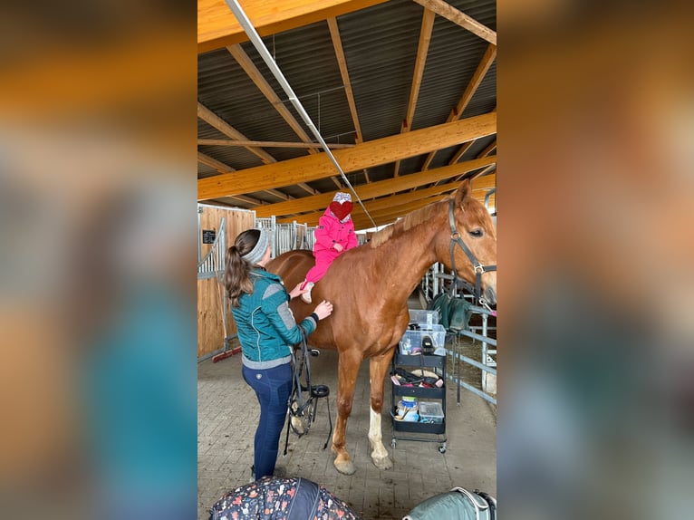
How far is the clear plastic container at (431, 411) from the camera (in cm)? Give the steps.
Edge pixels: (418, 412), (443, 412)
Actual size ≈ 20.3 cm
Size in pixels = 443 − 418 = 25 px
Focal length ≈ 330 px
Distance from the camera = focal length × actual size / size in pixels = 330 × 20.3 / 25 = 268.0 cm
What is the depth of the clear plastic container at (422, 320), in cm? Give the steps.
Edge pixels: (409, 319), (439, 319)
Actual size ≈ 30.8 cm
Size in pixels = 439 − 409 = 30 px
Distance from the camera = focal length × actual size / size in pixels = 330 × 30.8 / 30 = 338.8 cm
